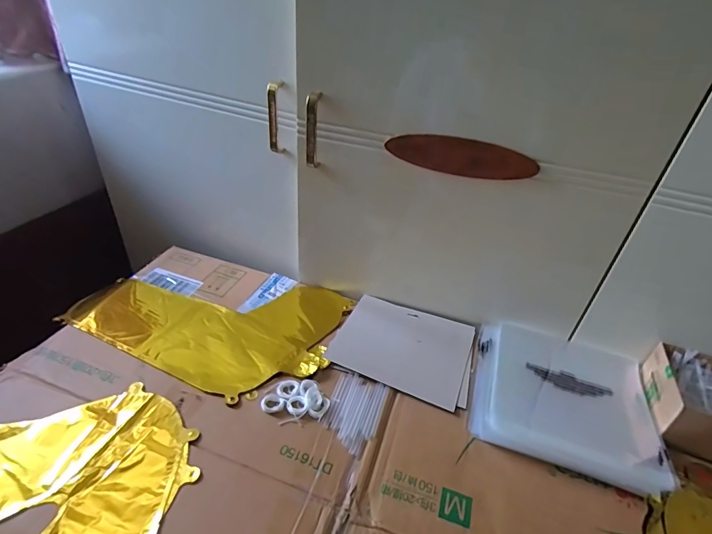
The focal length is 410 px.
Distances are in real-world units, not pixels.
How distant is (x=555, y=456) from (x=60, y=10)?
1168 mm

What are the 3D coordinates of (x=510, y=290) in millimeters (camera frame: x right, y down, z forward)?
(263, 40, 693)

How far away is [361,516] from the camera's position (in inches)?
16.89

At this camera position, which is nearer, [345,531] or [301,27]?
[345,531]

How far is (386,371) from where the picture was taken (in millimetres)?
581

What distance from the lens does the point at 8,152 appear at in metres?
0.931

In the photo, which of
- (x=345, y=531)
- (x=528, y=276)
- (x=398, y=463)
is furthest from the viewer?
(x=528, y=276)

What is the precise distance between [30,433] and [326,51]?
1.933 feet

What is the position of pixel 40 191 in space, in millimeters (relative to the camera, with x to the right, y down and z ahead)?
(-831, -200, 1075)

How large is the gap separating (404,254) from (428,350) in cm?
17.7

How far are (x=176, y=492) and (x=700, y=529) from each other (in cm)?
57.0

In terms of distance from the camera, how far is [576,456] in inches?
19.58

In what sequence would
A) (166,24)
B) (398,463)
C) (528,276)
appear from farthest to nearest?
(166,24) → (528,276) → (398,463)

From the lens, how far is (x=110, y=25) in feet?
3.159

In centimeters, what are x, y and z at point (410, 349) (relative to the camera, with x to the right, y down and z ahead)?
(8.4, 12.6, 62.5)

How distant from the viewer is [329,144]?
587mm

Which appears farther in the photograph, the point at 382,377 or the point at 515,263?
the point at 515,263

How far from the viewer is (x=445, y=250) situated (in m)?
0.702

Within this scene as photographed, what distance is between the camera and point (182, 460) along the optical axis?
45.4cm

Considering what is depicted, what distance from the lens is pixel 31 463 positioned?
0.448 meters

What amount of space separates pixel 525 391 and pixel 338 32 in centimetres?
55.2

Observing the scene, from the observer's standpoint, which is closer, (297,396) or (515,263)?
(297,396)

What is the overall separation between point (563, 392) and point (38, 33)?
1.345m
